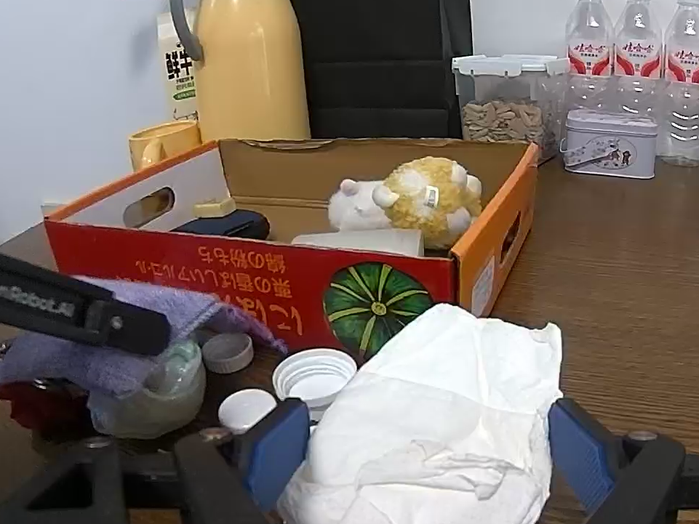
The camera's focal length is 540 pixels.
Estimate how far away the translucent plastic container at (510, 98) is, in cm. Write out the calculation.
Actual size ≈ 12.1 cm
Edge pixels: (460, 107), (562, 107)
Size in the image = 562 − 460 = 102 px
Distance = focal length × actual size / size in the image = 540 × 12.1 / 102 = 64.1 cm
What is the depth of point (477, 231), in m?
0.260
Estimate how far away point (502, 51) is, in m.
0.694
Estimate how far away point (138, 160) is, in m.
0.587
